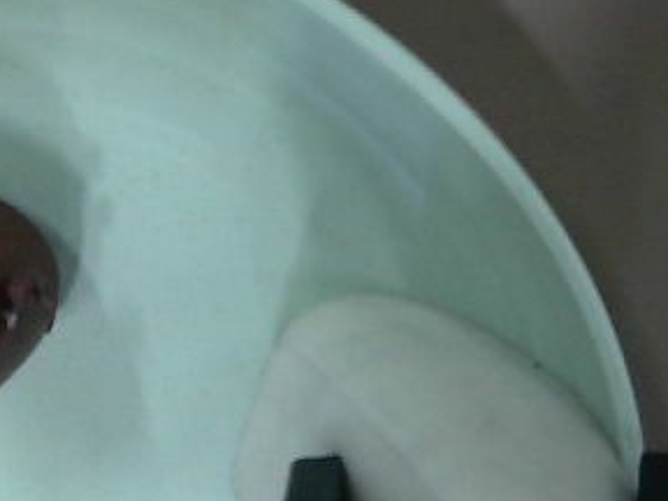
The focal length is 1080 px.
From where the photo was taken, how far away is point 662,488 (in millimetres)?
138

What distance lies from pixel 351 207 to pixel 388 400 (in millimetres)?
30

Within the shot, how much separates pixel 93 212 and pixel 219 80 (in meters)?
0.04

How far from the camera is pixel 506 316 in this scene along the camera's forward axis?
0.16m

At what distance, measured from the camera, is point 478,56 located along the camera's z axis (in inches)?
6.48

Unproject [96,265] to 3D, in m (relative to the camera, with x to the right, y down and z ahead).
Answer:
(-0.039, 0.002, 0.184)

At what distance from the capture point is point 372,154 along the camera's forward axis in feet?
0.53

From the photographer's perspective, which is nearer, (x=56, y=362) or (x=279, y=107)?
(x=279, y=107)

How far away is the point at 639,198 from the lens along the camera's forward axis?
6.74 inches

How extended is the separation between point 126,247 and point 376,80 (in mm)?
55

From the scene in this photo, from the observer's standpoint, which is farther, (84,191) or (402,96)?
(84,191)

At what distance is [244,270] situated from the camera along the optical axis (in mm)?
178

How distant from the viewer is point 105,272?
0.604ft

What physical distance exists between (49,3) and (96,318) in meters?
0.06

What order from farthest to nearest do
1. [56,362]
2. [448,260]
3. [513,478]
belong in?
[56,362] > [448,260] > [513,478]

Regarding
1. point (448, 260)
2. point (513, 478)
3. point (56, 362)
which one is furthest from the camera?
point (56, 362)

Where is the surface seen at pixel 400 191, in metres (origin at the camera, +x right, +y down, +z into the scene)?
(0.010, -0.009, 0.162)

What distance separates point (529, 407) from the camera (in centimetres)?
15.5

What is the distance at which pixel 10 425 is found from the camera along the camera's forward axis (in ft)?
0.66

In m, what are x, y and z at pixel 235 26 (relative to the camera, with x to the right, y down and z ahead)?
(-0.014, -0.032, 0.154)

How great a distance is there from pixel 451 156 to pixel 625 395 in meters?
0.04

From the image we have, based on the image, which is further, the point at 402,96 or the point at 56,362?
the point at 56,362

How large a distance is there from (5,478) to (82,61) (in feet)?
0.27
